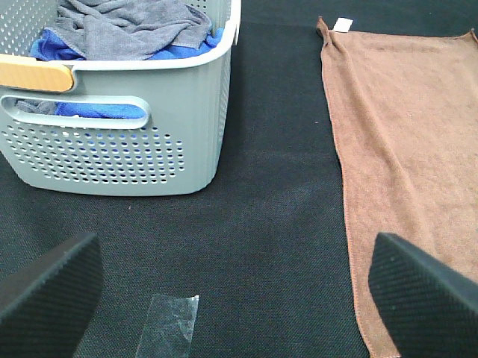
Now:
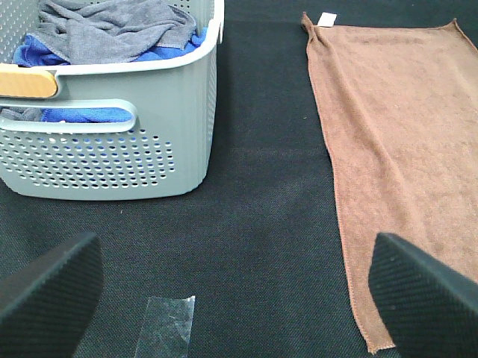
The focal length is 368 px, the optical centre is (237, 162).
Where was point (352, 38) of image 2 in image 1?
[367, 44]
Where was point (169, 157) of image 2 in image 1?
[180, 156]
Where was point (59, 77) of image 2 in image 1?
[76, 72]
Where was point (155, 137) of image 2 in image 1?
[167, 135]
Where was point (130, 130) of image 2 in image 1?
[142, 128]
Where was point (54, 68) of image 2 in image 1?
[70, 63]
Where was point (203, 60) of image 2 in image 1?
[218, 61]
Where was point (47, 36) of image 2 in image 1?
[64, 31]
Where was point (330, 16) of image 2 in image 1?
[346, 21]
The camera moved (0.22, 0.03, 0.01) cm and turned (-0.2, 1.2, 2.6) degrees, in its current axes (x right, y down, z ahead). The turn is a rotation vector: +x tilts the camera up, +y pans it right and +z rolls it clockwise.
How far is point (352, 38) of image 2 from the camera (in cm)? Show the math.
Match in image 1: (367, 44)
Lens distortion: small
Corrected for the turn = (367, 44) rotated by (0.2, -1.2, -2.6) degrees = (353, 38)
Shift in x = 353 - 352 = 1 px, too small to triangulate
Depth by eye ≈ 67.3 cm
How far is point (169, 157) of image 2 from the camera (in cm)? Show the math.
Match in image 1: (180, 156)
Lens distortion: small
Corrected for the turn = (180, 156) rotated by (0.2, -1.2, -2.6) degrees = (172, 157)
Shift in x = 172 - 169 = 3 px, too small to triangulate
Depth by eye ≈ 37.3 cm
